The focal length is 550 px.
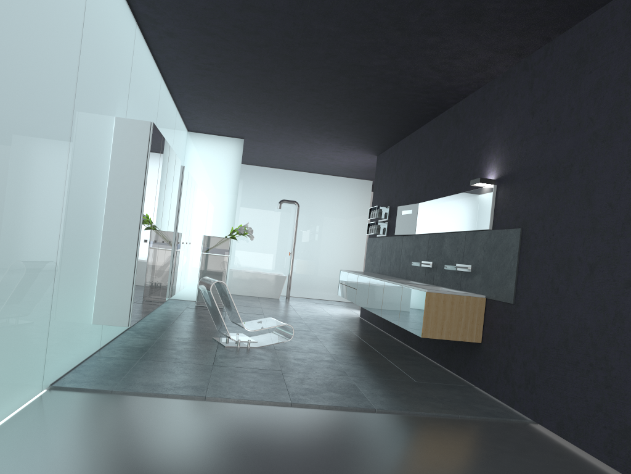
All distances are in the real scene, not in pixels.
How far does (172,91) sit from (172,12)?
330 cm

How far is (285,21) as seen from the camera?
5.84m

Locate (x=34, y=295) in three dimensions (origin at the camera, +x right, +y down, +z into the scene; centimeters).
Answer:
(-209, 35, 405)

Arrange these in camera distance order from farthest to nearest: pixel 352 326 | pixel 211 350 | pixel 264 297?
pixel 264 297 > pixel 352 326 > pixel 211 350

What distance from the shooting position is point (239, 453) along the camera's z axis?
3.64m

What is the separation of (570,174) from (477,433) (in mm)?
2473

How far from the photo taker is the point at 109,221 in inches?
229

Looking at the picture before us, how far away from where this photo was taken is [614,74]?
14.9 feet

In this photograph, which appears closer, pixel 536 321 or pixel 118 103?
pixel 536 321

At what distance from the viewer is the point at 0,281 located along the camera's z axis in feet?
11.3

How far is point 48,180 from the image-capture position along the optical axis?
4.10m

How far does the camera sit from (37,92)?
3700 mm

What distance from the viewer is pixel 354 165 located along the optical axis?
14445 mm

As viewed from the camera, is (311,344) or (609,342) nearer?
(609,342)

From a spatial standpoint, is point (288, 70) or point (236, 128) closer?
point (288, 70)

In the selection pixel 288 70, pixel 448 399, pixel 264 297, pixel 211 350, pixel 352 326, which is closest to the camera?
pixel 448 399

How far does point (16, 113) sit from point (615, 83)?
4525mm

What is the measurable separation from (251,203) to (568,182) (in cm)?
1202

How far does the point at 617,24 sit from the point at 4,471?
5.49m

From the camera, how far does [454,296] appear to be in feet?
20.9

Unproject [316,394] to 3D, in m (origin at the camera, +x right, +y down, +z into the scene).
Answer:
(0.01, 1.41, 5.32)

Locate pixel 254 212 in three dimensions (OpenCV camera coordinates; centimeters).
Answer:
(-183, -110, 1627)

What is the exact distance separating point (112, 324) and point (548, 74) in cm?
524
